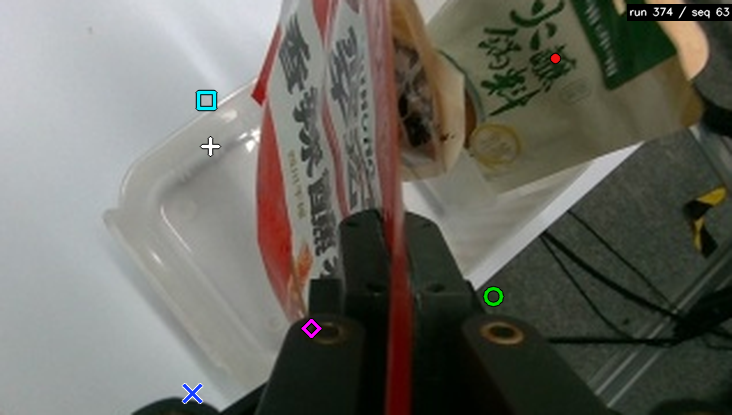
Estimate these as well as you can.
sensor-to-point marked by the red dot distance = 10.0 inches
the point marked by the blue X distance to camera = 11.3 inches
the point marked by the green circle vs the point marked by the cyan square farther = The point marked by the green circle
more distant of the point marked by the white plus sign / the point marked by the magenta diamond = The point marked by the white plus sign
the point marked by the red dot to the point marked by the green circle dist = 34.3 inches
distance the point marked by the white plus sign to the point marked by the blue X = 5.8 inches
